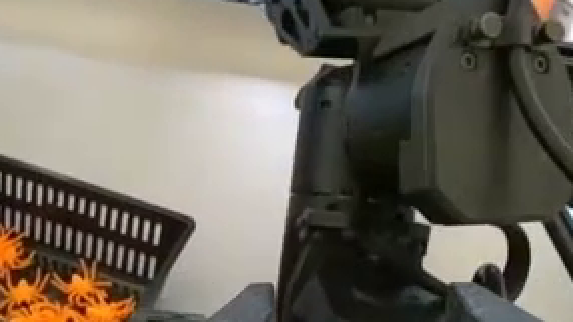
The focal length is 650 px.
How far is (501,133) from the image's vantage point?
199 millimetres

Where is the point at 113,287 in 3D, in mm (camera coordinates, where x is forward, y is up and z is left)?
(369, -73, 100)

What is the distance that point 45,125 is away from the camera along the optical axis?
506 mm

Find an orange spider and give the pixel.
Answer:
[7,265]

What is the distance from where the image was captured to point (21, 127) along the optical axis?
0.497m

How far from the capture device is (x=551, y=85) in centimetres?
21.0

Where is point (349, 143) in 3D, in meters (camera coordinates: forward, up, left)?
(0.239, 0.006, -0.023)

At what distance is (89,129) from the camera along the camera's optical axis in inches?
20.18

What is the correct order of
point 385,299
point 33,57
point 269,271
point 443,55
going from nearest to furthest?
point 443,55 → point 385,299 → point 269,271 → point 33,57

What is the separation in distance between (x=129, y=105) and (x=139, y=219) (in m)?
0.209

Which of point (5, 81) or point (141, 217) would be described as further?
point (5, 81)

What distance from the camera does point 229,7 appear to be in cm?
70.8

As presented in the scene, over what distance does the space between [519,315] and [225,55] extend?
23.52 inches

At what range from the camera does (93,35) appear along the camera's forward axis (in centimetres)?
64.3

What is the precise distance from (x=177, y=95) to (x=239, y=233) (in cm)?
18.8

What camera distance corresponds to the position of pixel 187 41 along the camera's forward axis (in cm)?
66.4

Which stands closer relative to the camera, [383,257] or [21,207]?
[383,257]

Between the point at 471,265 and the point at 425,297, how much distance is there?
0.853 ft
